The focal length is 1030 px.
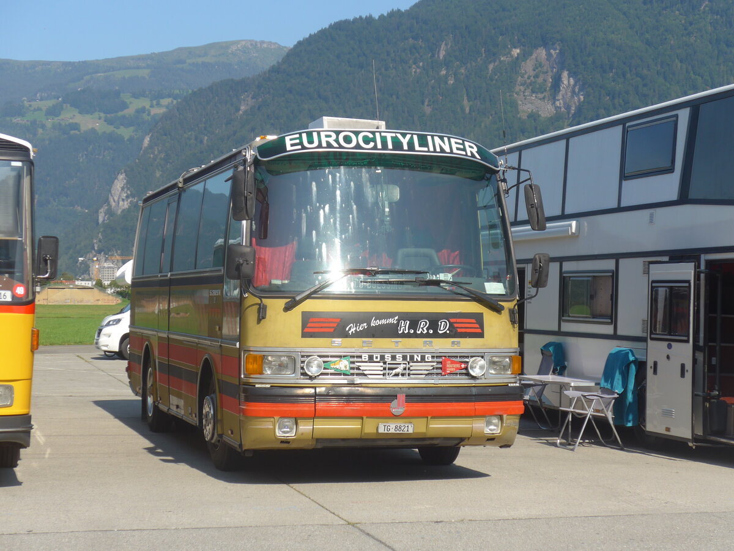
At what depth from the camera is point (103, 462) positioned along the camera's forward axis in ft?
34.1

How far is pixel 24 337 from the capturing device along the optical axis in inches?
328

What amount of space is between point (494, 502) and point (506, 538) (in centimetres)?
139

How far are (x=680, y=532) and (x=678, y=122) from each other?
5.92 m

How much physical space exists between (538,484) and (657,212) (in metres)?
4.17

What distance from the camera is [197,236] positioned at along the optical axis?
11.0 m

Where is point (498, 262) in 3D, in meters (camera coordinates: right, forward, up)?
(1.21, 9.42, 0.12)

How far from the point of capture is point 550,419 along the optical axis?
49.4 ft

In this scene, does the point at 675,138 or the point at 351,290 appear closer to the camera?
the point at 351,290

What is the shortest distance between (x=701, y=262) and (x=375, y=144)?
4276 mm

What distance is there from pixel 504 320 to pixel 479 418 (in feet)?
2.99

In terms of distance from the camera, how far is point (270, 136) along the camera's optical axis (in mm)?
9570

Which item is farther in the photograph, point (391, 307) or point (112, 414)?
point (112, 414)

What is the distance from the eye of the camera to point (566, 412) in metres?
14.5

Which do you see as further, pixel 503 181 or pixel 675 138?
pixel 675 138

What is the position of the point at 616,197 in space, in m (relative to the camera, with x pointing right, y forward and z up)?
(3.14, 12.87, 0.98)

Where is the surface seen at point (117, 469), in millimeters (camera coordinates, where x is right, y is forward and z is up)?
(-2418, 9945, -1878)

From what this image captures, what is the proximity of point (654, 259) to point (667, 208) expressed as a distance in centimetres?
62

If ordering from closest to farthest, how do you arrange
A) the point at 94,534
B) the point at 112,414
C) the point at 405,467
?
the point at 94,534 → the point at 405,467 → the point at 112,414

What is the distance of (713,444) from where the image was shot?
36.6 ft

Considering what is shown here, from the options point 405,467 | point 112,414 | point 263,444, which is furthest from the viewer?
point 112,414

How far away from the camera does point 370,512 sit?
25.8ft

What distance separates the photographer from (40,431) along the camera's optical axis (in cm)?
1284
